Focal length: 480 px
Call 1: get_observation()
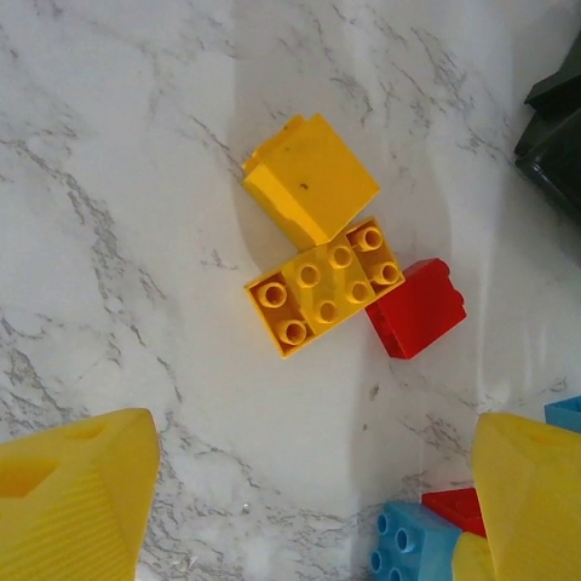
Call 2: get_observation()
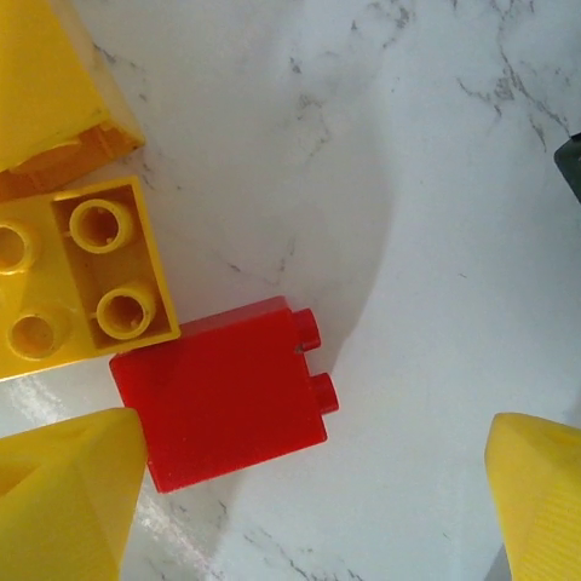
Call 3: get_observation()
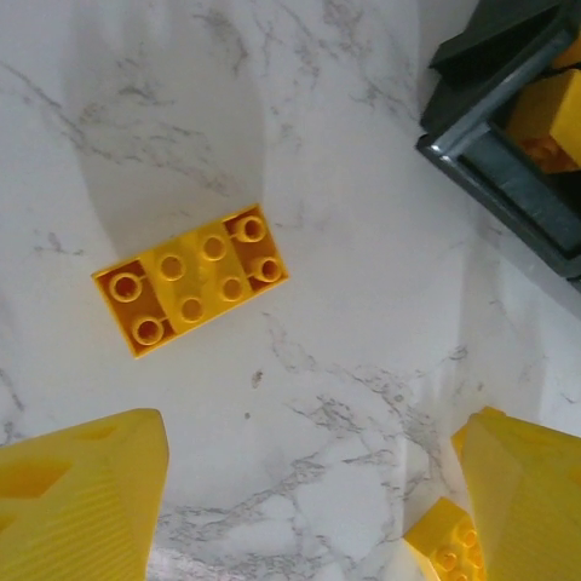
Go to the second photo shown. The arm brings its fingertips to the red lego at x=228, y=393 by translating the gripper 2 cm to the left, 0 cm up and 1 cm forward.
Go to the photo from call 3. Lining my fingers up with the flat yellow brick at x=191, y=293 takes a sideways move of 4 cm to the left.
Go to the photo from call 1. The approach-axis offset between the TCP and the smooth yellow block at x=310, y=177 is 10 cm.
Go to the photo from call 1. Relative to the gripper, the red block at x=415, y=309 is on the right.
